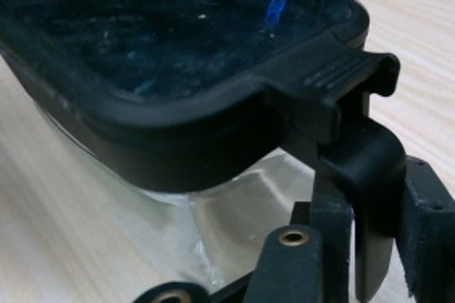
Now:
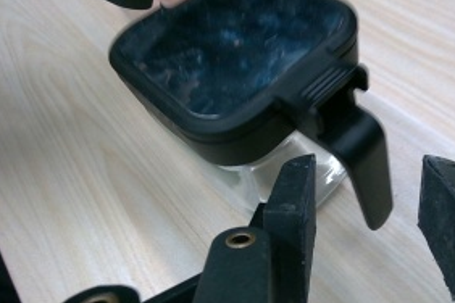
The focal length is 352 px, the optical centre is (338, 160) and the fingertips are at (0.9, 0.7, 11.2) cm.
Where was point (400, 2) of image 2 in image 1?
[376, 31]
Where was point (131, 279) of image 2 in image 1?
out of view
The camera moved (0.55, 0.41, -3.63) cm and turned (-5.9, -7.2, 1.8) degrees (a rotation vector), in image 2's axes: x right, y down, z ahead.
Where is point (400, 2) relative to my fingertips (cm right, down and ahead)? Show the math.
Same point in image 1: (376, 31)
Lens distortion: small
Without the rotation = (376, 31) rotated by (5.9, 7.2, -1.8) degrees = (419, -17)
Shift in x = 419 - 400 = 19 px
Pixels from centre = 419 - 338 = 81 px
Depth = (focal length * move right - pixels from centre * move ahead) / shift = (352 * 0.55 - 81 * (-3.63)) / 19 = (193.6 - (-294.03)) / 19 = 487.63 / 19 = 25.7 cm
Right of the camera ≈ 4.6 cm
Down from the camera ≈ -11.7 cm
From the fingertips = (right, down, depth) - fingertips = (4.6, -11.7, 25.7) - (0.9, 0.7, 11.2) = (3.7, -12.4, 14.5) cm
If I closed now, would that point be between the fingertips? no
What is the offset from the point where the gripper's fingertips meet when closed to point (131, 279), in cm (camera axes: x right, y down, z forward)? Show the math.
Same point in image 1: out of view, so can't triangulate
Estimated depth ≈ 16.7 cm
Right of the camera = (x - centre x) * depth / focal length = (131 - 338) * 16.7 / 352 = -9.8 cm
Down from the camera = (y - centre y) * depth / focal length = (279 - 160) * 16.7 / 352 = 5.6 cm
From the fingertips = (right, down, depth) - fingertips = (-9.8, 5.6, 16.7) - (0.9, 0.7, 11.2) = (-10.7, 4.9, 5.5) cm
If I closed now, would that point be between the fingertips? no
